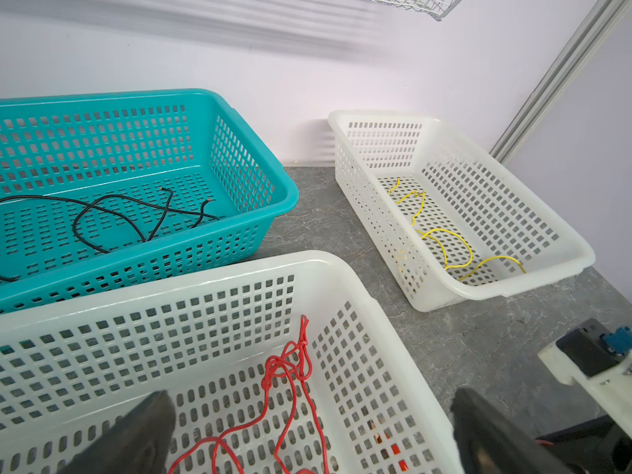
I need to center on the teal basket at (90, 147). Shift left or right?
Looks like left.

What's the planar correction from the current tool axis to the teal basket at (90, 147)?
The gripper should go 279 mm to the left and 31 mm up.

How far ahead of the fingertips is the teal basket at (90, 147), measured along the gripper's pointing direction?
The teal basket at (90, 147) is 328 mm ahead.

